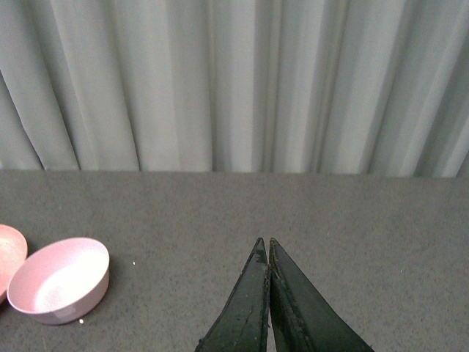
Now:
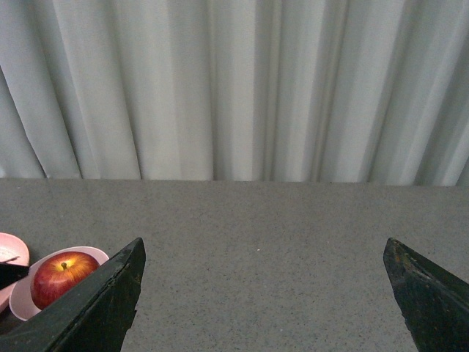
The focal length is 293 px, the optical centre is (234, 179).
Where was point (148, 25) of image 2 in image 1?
[145, 12]
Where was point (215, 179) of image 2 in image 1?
[214, 170]
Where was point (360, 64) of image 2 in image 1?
[362, 54]
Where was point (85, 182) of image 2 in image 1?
[83, 174]
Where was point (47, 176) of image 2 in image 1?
[45, 167]
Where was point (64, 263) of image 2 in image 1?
moved
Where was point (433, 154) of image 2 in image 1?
[434, 145]
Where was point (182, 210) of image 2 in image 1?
[181, 202]
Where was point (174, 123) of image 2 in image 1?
[172, 114]
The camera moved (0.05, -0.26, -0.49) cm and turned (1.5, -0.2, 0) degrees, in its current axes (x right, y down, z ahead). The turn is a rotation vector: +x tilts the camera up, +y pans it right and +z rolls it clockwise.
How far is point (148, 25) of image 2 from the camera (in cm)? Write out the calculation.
Match in image 1: (145, 12)
Lens distortion: small
Corrected for the turn = (145, 12) rotated by (-1.5, 0.2, 0) degrees = (147, 22)
Shift in y = 22 − 25 = -3 px, too small to triangulate
Depth by eye ≈ 53.5 cm
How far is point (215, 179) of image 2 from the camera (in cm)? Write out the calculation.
Match in image 1: (214, 170)
Lens distortion: small
Corrected for the turn = (214, 170) rotated by (-1.5, 0.2, 0) degrees = (215, 178)
Shift in y = 178 − 179 = -1 px, too small to triangulate
Depth by eye ≈ 73.9 cm
